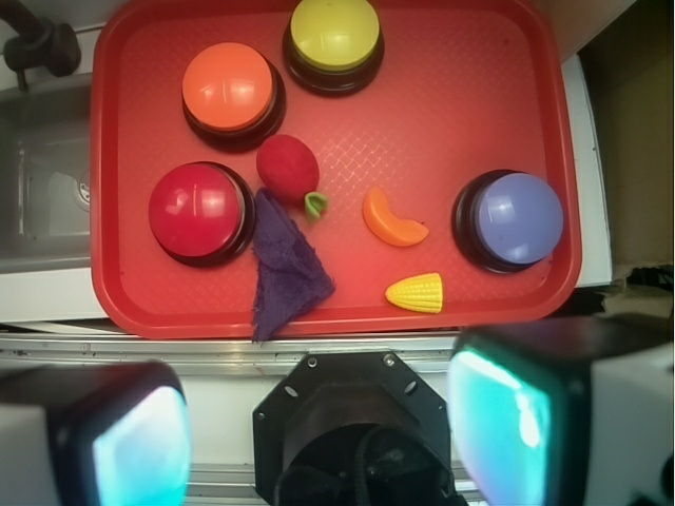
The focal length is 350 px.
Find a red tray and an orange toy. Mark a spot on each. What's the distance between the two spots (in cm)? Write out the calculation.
Red tray: pixel (486, 64), depth: about 29.8 cm
Orange toy: pixel (391, 219), depth: about 28.2 cm
Difference across the image: about 16.8 cm
Depth difference = 29.8 - 28.2 = 1.6 cm
Distance = sqrt(difference across the image^2 + depth difference^2) = sqrt(16.8^2 + 1.6^2) = 16.9 cm
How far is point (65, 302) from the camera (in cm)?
29.0
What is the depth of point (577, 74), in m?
0.304
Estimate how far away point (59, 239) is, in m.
0.295
